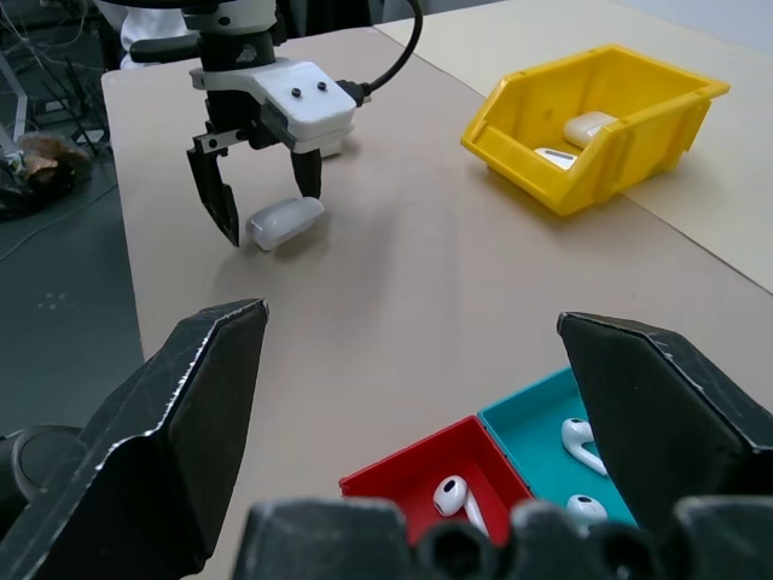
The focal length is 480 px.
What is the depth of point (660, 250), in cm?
35.9
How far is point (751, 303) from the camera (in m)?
0.318
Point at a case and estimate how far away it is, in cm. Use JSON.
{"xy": [285, 221], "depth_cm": 36.6}
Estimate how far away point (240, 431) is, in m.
0.082
